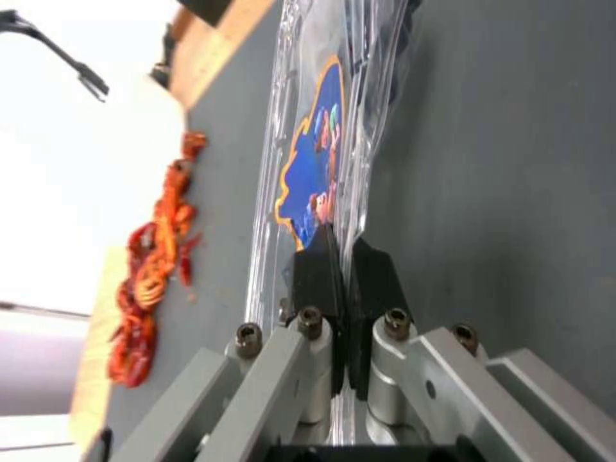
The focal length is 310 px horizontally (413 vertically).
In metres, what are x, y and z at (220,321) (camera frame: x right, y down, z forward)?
(-0.084, 0.062, 0.288)

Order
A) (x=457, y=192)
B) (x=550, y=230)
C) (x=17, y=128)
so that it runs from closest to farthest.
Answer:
(x=550, y=230), (x=457, y=192), (x=17, y=128)

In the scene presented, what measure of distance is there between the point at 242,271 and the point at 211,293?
5.7cm

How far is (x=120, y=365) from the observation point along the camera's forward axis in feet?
1.267

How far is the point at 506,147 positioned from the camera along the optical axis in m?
0.138

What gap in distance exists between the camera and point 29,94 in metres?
0.863

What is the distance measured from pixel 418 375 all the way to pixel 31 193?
132.8 centimetres

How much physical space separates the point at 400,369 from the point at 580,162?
9.6cm

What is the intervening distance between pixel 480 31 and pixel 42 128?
1.269 m

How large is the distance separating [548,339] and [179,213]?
1.229 ft

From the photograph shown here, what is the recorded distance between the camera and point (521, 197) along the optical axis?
129mm

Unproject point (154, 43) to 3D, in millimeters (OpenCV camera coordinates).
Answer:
(-373, -338, 734)

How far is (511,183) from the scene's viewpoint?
13.3cm

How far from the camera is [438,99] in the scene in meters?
0.168

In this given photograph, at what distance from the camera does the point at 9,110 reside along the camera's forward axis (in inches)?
36.00

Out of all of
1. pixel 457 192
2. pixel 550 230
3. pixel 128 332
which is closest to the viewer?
pixel 550 230

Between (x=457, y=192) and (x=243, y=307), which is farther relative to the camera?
(x=243, y=307)

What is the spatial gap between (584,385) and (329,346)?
0.291ft

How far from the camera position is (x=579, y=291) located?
0.362ft

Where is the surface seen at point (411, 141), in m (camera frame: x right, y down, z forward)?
(0.057, -0.038, 0.174)

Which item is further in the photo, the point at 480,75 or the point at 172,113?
the point at 172,113

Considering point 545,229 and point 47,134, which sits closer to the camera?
point 545,229

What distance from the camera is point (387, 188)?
0.180 metres
